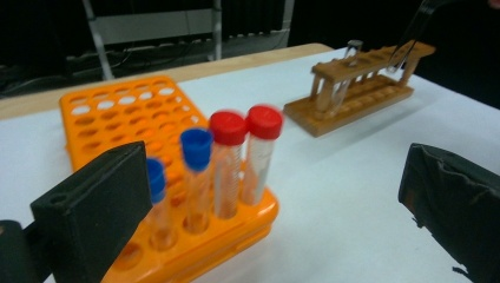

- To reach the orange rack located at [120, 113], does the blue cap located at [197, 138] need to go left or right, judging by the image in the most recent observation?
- Left
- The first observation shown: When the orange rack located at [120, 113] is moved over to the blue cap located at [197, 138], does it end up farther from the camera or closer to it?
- Closer
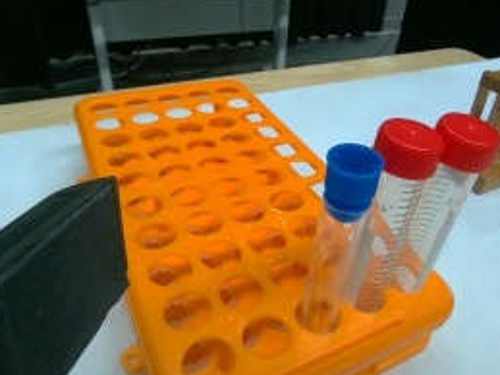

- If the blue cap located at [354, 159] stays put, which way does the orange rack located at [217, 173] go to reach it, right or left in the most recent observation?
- Right
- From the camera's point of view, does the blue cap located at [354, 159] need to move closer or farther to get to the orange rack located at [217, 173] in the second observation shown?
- Farther
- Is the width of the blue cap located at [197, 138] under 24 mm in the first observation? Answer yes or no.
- Yes
